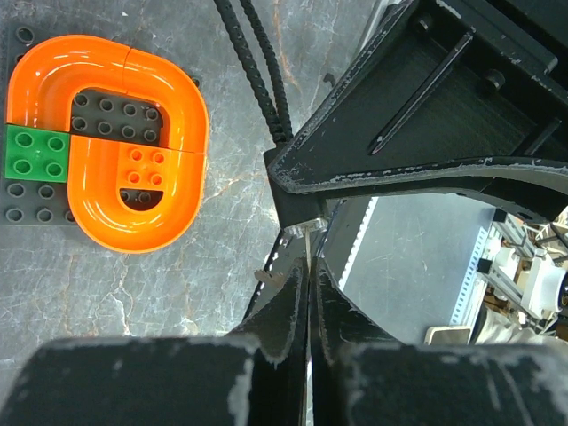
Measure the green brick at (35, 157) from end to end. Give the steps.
Actual size ≈ 3.1 cm
Endpoints: (34, 180), (38, 129)
Size in pixels = √((38 − 34)² + (180 − 129)²) = 51 px
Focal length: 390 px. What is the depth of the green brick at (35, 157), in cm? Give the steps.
Distance from the camera = focal length × actual size / size in pixels = 390 × 3.1 / 51 = 23.7 cm
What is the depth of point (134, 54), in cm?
26.2
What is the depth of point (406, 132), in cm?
13.4
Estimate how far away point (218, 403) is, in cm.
3.0
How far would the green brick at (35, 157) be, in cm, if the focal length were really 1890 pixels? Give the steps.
Distance from the camera = focal length × actual size / size in pixels = 1890 × 3.1 / 51 = 114.9 cm
